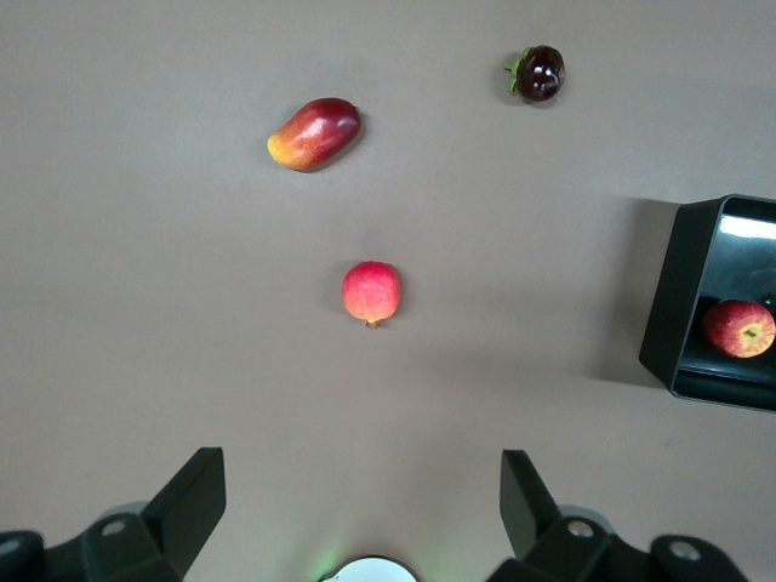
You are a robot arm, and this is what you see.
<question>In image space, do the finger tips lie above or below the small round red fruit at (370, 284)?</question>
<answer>below</answer>
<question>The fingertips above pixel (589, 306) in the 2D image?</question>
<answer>no</answer>
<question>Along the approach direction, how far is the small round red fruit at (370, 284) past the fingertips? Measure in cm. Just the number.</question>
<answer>42.8</answer>
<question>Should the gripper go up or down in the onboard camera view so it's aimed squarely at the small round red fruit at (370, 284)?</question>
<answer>up</answer>
